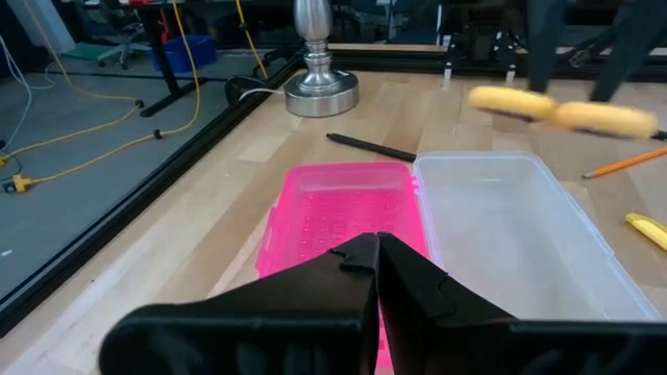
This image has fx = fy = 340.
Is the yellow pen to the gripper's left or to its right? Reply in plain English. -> Looks like right.
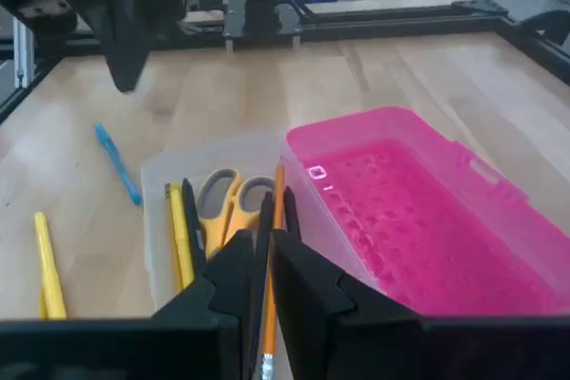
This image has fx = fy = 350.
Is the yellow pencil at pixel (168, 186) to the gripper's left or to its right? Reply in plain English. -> Looks like left.
